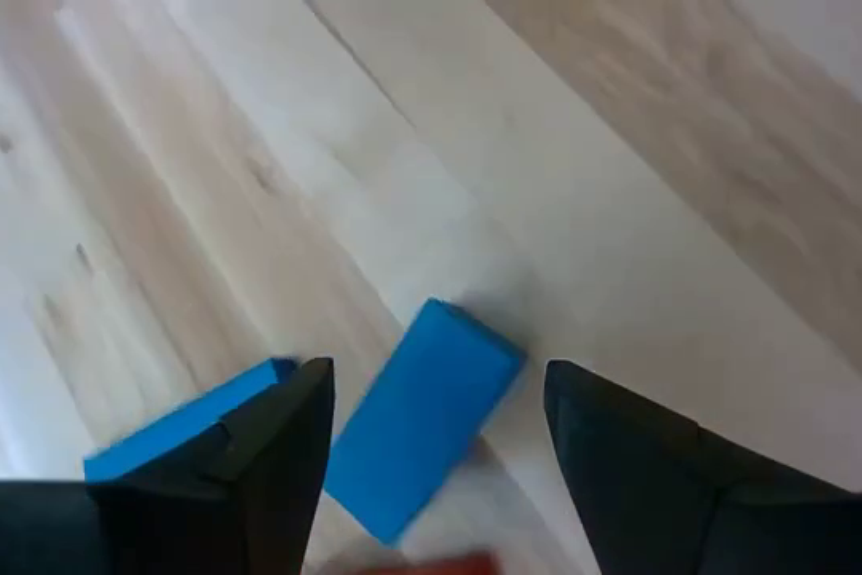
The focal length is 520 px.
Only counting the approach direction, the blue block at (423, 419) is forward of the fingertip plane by 17 mm.
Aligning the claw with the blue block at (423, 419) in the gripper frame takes 3 mm left and 21 mm down.
